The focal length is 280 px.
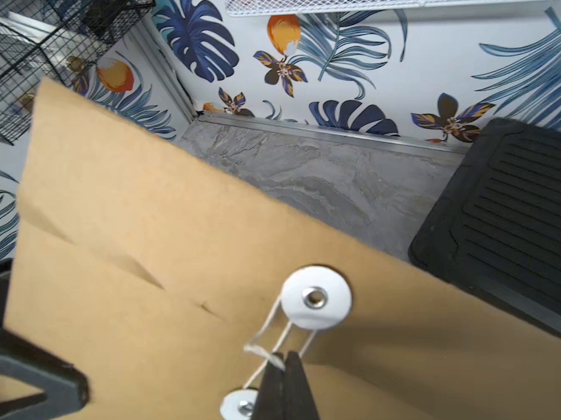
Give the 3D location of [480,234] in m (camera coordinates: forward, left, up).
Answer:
(0.378, -0.271, -0.031)

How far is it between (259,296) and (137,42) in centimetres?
79.3

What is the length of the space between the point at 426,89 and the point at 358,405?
0.53 metres

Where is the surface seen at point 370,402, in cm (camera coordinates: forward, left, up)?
(10.8, -3.5, -6.9)

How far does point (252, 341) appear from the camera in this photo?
108 mm

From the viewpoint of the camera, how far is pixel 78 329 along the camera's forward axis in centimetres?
12.3

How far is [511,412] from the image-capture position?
9.9 cm

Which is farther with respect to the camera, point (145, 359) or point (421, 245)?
point (421, 245)

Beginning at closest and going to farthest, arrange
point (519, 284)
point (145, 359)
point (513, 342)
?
point (513, 342)
point (145, 359)
point (519, 284)

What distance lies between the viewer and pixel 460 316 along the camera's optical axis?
0.09 m

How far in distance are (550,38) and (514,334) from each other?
463 mm

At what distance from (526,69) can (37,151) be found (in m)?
0.56

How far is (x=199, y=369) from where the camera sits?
0.388 ft

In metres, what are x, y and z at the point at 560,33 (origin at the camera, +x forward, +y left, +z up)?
(0.355, -0.362, 0.212)

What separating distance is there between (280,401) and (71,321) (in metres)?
0.10

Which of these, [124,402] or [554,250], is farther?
[554,250]

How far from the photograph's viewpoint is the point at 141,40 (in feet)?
2.27

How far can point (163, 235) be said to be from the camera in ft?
0.34

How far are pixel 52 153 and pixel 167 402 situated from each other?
107 mm

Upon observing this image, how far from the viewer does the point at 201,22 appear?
0.61 m

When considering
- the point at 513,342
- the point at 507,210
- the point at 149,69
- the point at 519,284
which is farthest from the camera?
the point at 149,69

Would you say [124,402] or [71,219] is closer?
[71,219]

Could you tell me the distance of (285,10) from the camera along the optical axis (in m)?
0.34
